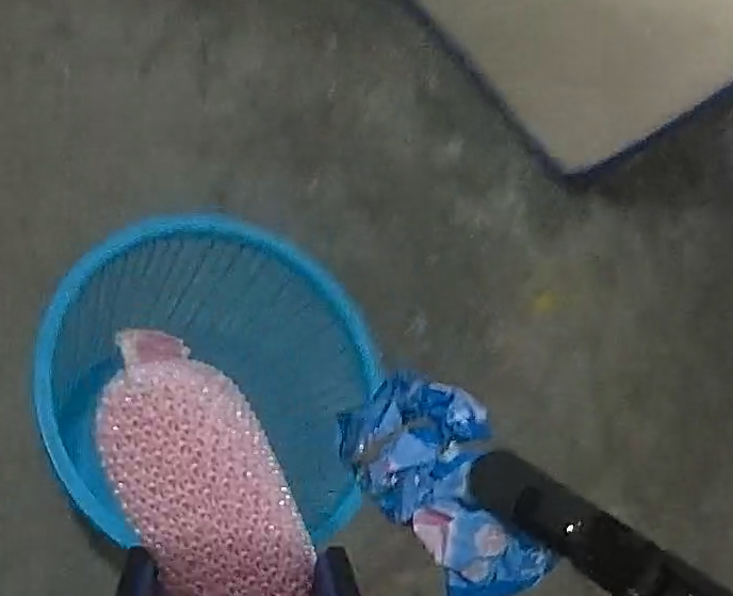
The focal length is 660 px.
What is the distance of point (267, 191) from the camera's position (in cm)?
77.1

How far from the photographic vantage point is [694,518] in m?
1.039

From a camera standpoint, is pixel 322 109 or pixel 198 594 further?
pixel 322 109

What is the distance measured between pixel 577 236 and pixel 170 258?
81.7 centimetres

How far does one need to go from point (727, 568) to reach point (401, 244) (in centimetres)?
90.4

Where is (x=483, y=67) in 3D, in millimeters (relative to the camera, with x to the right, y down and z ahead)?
(216, -404, 1095)

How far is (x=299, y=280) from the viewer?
491 millimetres

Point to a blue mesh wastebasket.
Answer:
(227, 294)

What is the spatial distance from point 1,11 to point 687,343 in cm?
128.8

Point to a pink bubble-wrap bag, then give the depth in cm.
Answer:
[216,550], 11.9 cm

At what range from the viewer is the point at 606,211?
1.197 meters

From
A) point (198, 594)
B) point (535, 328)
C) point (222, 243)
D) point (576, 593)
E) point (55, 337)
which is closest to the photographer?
point (198, 594)

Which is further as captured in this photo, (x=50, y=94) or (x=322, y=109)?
(x=322, y=109)

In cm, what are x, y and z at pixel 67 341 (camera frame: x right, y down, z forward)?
(-19.9, 2.6, 40.6)

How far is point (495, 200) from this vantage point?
1.004 metres

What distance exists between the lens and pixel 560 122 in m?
1.068

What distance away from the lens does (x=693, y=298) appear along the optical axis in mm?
1297

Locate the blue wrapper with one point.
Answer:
(424, 465)

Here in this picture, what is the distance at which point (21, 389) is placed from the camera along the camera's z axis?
1.740 feet

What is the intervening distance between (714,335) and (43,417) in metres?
1.363
